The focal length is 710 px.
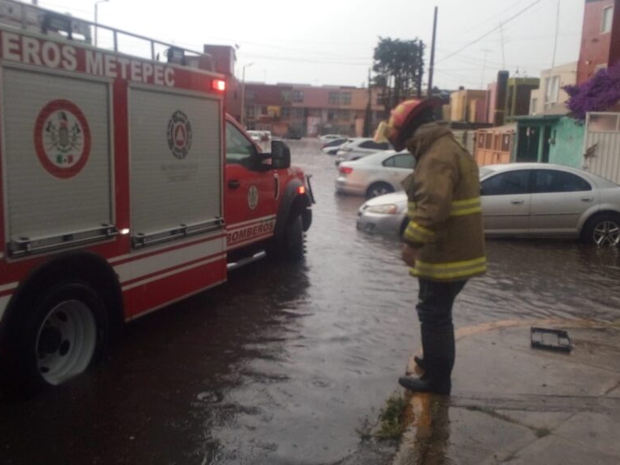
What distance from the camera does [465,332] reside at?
6.22 meters

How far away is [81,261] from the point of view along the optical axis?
490 centimetres

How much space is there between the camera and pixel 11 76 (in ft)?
14.0

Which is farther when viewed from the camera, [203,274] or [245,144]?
[245,144]

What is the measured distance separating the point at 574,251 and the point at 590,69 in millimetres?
17585

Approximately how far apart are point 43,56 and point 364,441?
308 cm

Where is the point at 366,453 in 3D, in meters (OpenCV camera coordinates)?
(0.32, 1.26, 4.05)

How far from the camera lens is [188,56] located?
21.5 ft

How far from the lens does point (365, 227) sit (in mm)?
12420

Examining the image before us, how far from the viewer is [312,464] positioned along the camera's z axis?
3928 mm

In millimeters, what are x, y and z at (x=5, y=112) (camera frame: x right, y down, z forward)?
(-1793, -705, 4210)

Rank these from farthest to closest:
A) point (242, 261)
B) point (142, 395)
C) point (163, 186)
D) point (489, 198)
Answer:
point (489, 198) → point (242, 261) → point (163, 186) → point (142, 395)

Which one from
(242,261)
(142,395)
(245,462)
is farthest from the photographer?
(242,261)

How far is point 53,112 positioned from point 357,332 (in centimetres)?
332

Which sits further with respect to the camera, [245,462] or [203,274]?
[203,274]

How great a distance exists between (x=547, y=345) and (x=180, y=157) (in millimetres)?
3431

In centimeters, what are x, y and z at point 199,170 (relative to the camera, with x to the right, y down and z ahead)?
(-100, -56, 648)

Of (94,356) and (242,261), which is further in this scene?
(242,261)

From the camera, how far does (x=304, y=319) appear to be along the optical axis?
7.01m

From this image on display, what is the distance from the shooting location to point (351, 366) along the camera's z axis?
5.61 metres

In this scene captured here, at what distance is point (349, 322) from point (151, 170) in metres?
2.45

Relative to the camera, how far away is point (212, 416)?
4.57 meters

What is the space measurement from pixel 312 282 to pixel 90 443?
189 inches
